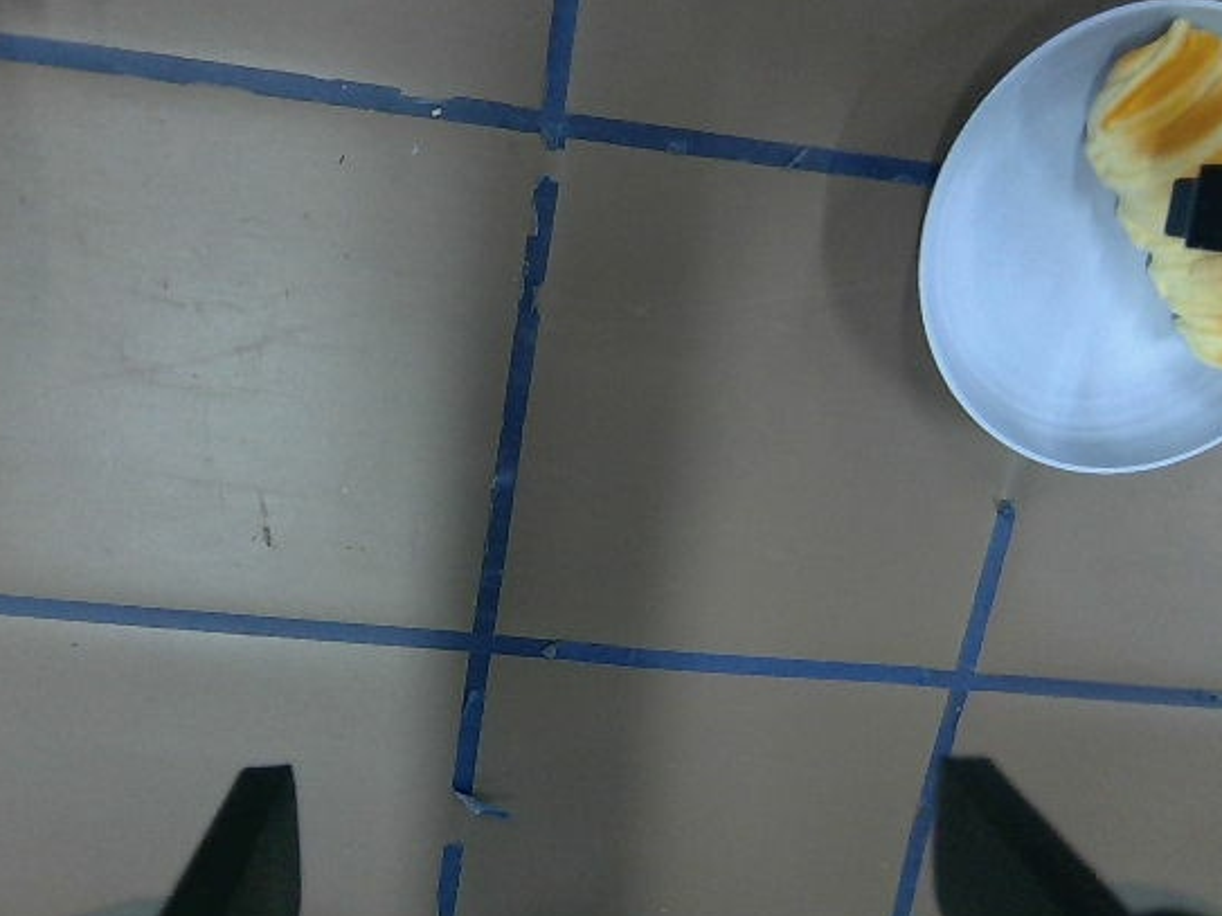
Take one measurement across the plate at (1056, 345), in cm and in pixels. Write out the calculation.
True span ≈ 19.3 cm
Edges: (1079, 23), (1079, 471)
Span in the image = 471 − 23 = 448 px
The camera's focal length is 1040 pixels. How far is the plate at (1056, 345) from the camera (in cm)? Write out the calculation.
Depth = focal length × true span ÷ span in the image = 1040 × 19.3 ÷ 448 = 44.8 cm
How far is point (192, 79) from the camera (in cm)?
41.2
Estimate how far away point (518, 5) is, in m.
0.415
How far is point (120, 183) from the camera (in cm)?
42.1
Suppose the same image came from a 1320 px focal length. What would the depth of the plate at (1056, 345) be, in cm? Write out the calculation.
Depth = focal length × true span ÷ span in the image = 1320 × 19.3 ÷ 448 = 56.9 cm
